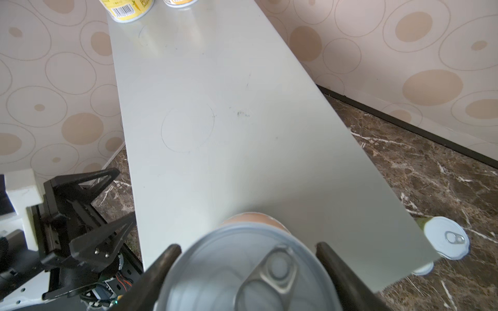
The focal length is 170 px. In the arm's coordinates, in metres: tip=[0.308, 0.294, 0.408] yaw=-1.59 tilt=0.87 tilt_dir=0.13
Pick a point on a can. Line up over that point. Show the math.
Can: pixel (125, 11)
Going straight down, the gripper lands at: (257, 245)
Gap right in the picture ~ -0.184 m
Gap up in the picture ~ 0.287 m
Picture right, in the arm's axes = (cos(yaw), sin(yaw)) = (cos(-1.59), sin(-1.59)) = (-0.019, -1.000)
Picture up, in the arm's axes = (-sin(yaw), cos(yaw)) = (1.000, -0.019)
Move = gap right * picture right + gap up * picture up = -0.184 * (-0.019, -1.000) + 0.287 * (1.000, -0.019) = (0.290, 0.179) m
New position = tip + move = (0.308, 0.294) + (0.290, 0.179) = (0.598, 0.473) m
Length of the move = sqrt(0.290**2 + 0.179**2) = 0.341 m
Lined up already (within 0.02 m)? 0.341 >= 0.02, so no
